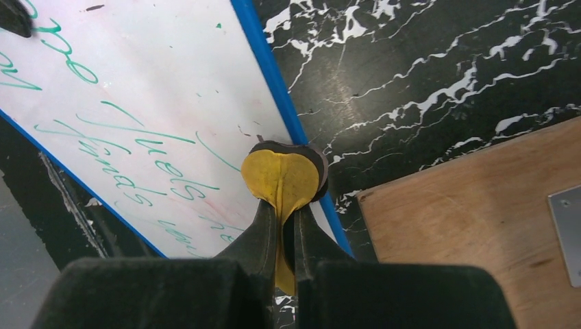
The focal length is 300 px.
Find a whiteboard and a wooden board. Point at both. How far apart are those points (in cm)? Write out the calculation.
Whiteboard: pixel (136, 95), depth: about 15.3 cm
Wooden board: pixel (462, 212), depth: about 28.8 cm
Difference across the image: about 26.1 cm
Depth difference = 28.8 - 15.3 = 13.5 cm
Total distance = sqrt(difference across the image^2 + depth difference^2) = sqrt(26.1^2 + 13.5^2) = 29.4 cm
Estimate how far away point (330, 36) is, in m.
0.278
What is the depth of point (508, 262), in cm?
29.4
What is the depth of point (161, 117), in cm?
16.0
